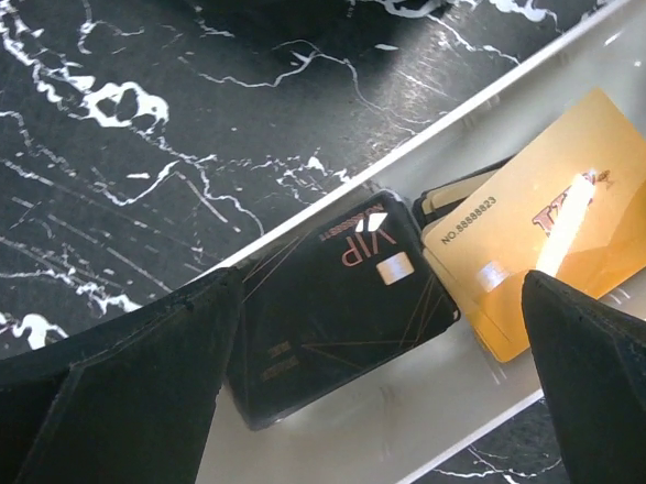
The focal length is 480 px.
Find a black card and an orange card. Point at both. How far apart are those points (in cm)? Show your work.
Black card: pixel (341, 308), depth ≈ 17.1 cm
Orange card: pixel (556, 231), depth ≈ 17.5 cm
Gap in the image plane ≈ 8.3 cm
Depth gap = 17.5 - 17.1 = 0.4 cm
Total distance = sqrt(gap in the image plane^2 + depth gap^2) = sqrt(8.3^2 + 0.4^2) = 8.3 cm
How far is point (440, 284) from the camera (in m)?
0.173
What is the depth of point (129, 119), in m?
0.239
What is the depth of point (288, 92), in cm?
23.6
